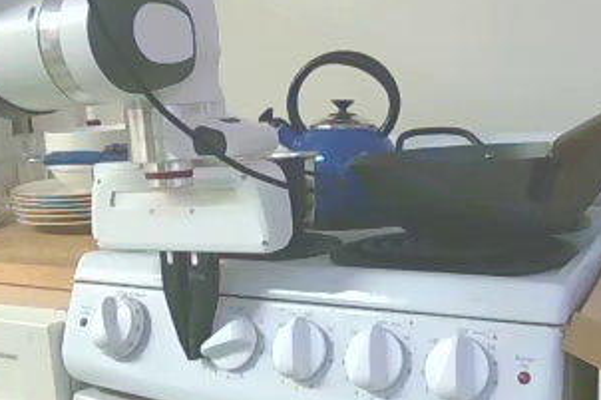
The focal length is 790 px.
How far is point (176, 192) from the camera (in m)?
0.67
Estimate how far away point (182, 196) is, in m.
0.67
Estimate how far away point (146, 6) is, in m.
0.56
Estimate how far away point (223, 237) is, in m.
0.65
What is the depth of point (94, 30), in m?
0.54
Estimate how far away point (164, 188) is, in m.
0.68
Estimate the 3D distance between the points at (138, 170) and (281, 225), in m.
0.14
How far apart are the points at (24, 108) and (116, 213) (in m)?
0.13
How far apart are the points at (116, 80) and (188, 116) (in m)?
0.09
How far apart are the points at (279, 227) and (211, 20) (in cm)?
18.3
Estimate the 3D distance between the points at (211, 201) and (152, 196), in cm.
6.5
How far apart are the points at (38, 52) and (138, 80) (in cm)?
7.3
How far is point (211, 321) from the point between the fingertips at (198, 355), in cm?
3.4
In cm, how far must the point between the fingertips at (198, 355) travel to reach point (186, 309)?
4.4
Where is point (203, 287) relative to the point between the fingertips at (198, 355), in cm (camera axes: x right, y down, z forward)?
0.9, -6.3, -2.2
